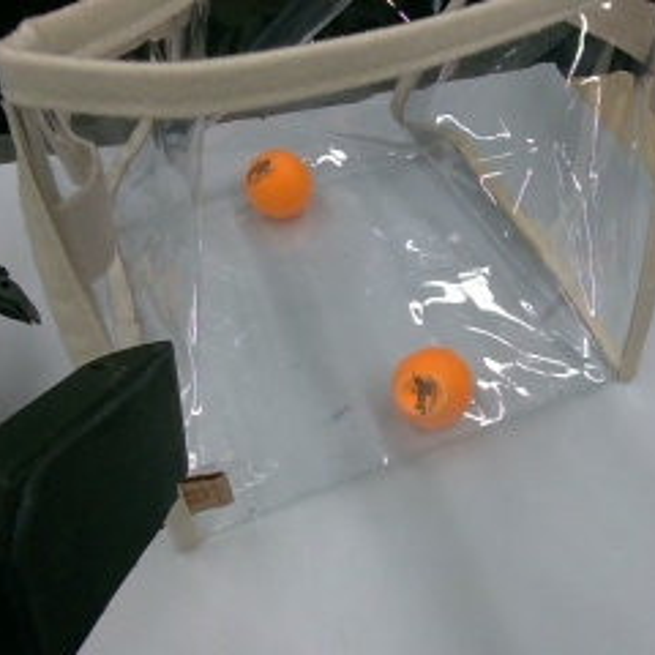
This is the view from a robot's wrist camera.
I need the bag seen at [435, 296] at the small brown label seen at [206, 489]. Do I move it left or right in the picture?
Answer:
left
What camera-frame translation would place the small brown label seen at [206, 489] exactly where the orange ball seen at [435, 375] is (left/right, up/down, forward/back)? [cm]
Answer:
right: 9.2 centimetres, up: 4.2 centimetres, forward: 4.6 centimetres
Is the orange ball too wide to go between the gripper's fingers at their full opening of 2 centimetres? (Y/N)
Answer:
Y
